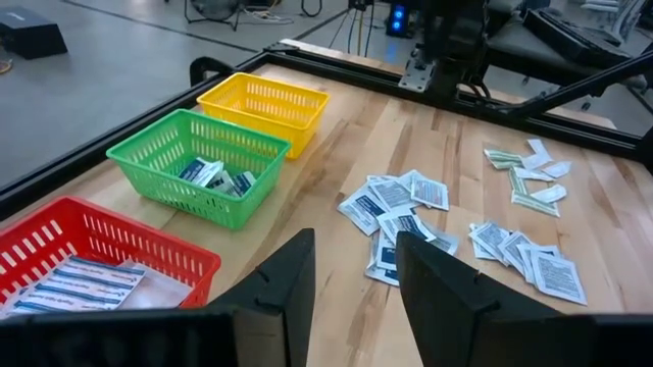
Quick sanity check: is the red basket at [71, 227] closer than 0.43 m to the end effector tips?
Answer:
Yes
What distance is the green basket at [187, 136] from the camera at (m)?
Answer:
About 0.407 m
What lateral offset separates the green basket at [187, 136] from the gripper's fingertips (m)?
Answer:
0.187 m left
